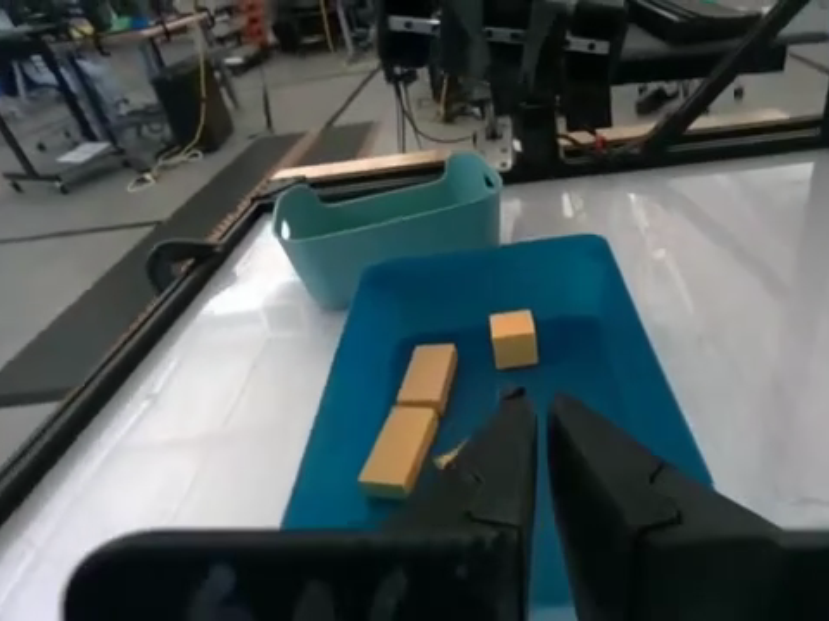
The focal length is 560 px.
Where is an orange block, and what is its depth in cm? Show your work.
Position in the image: (429, 376)
Opposite edges: (407, 369), (451, 381)
Size in pixels = sqrt((451 - 407)^2 + (381 - 369)^2) = 46 px
Real size: about 3.4 cm
Depth = focal length * real size / size in pixels = 560 * 3.4 / 46 = 41.4 cm
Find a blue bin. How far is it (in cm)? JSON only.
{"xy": [437, 216], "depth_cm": 48.1}
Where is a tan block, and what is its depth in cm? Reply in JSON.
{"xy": [391, 471], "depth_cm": 32.8}
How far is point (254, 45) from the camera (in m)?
5.093
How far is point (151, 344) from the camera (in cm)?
50.4
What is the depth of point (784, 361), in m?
0.382
